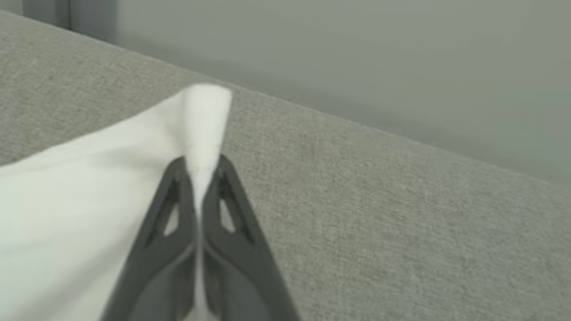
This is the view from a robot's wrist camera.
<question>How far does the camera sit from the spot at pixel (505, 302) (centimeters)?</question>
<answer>21.0 cm.</answer>
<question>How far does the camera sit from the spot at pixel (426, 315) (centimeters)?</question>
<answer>19.2 cm.</answer>
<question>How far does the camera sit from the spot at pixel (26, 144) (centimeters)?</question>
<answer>17.3 cm.</answer>
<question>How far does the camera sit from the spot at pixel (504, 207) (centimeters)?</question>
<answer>24.9 cm.</answer>
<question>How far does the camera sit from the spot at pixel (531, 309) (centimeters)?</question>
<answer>21.3 cm.</answer>
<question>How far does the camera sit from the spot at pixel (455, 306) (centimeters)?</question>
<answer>20.0 cm.</answer>
